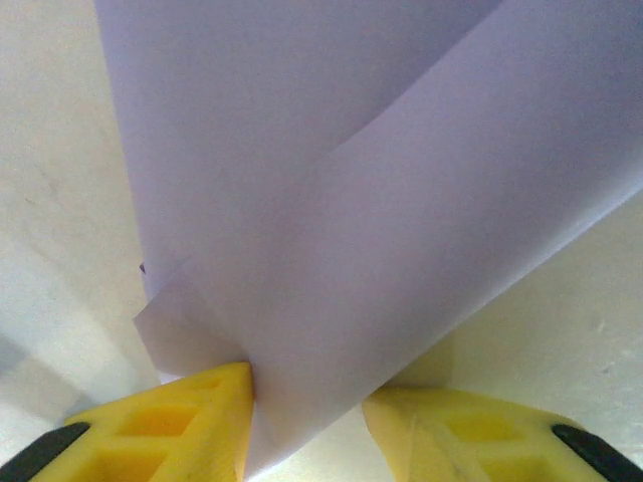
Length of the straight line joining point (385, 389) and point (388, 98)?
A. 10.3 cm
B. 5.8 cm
B.
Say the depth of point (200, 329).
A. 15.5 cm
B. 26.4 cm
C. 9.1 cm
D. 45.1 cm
C.
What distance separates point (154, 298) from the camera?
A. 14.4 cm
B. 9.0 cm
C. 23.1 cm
B.
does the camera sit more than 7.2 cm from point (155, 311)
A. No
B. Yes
B.
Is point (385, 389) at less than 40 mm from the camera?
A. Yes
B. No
B.
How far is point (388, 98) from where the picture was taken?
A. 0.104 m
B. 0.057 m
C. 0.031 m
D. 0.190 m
B.
